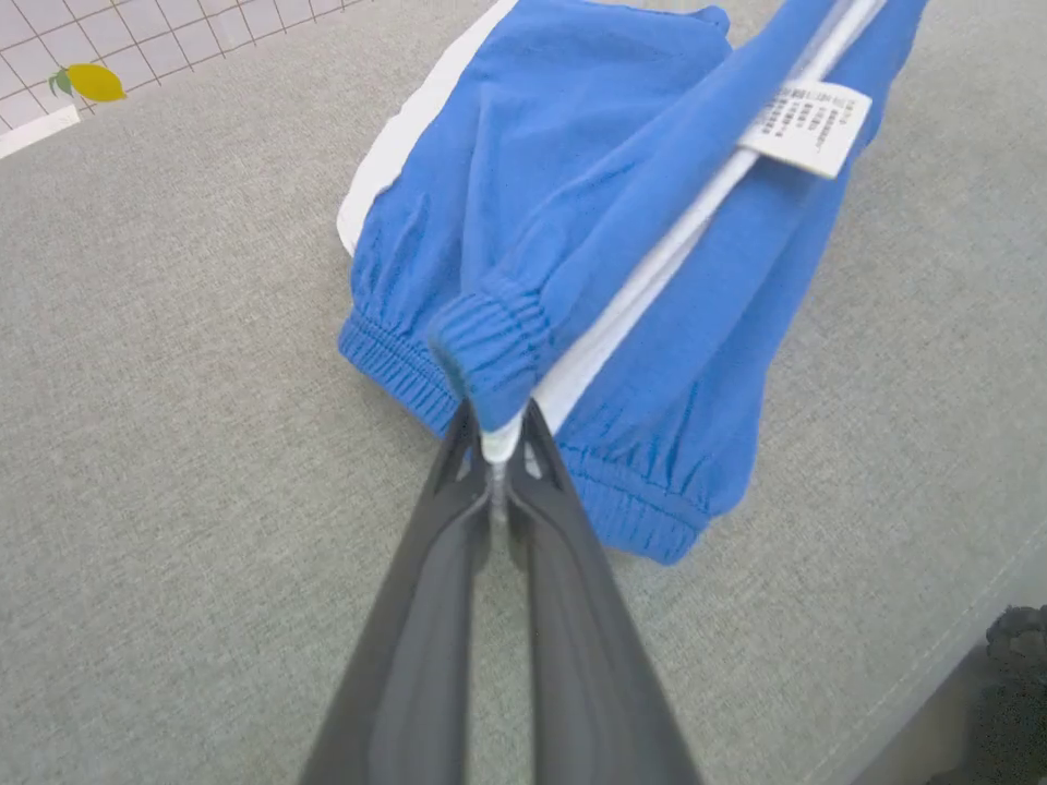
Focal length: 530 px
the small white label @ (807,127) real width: 21 millimeters.
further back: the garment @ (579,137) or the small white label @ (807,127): The garment.
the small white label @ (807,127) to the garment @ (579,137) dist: 149 millimeters.
